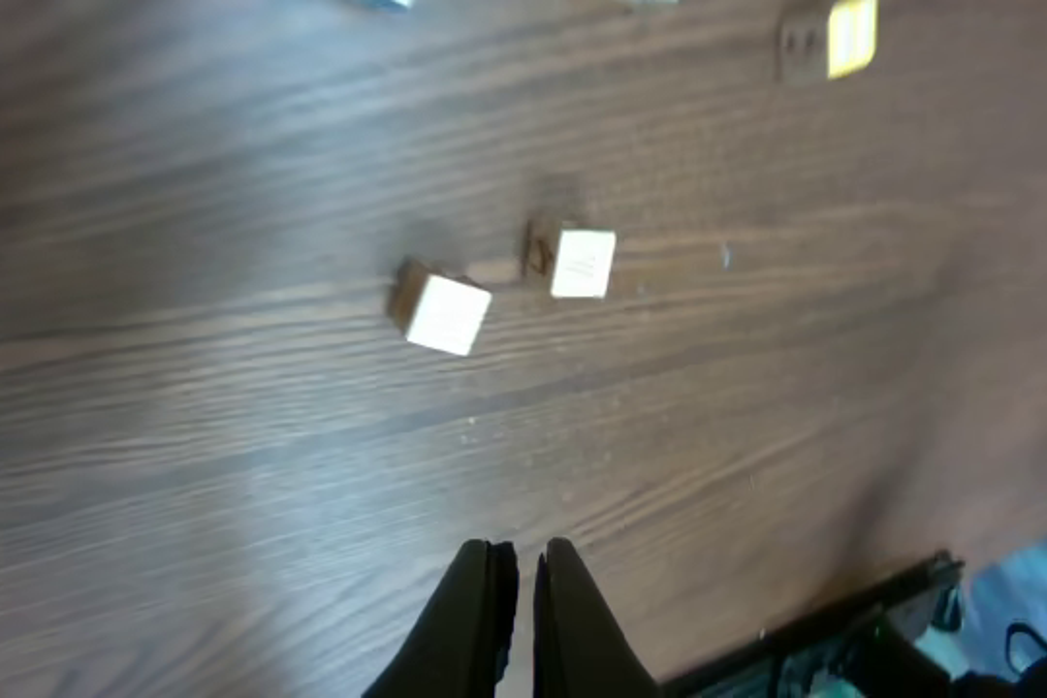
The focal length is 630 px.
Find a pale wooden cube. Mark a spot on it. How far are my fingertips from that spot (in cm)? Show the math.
Where the fingertips would meet: pixel (496, 573), depth ≈ 9.5 cm
Pale wooden cube: pixel (443, 303), depth ≈ 26.2 cm
Forward = object depth − fingertip depth = 26.2 − 9.5 = 16.7 cm
Right of the fingertips ≈ -2.4 cm
Down from the fingertips ≈ -5.3 cm
Total distance = √(forward² + right² + down²) = √(16.7² + (-2.4)² + (-5.3)²) = 17.7 cm
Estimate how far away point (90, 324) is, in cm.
23.8
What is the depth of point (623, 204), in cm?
31.8
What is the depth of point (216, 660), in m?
0.316
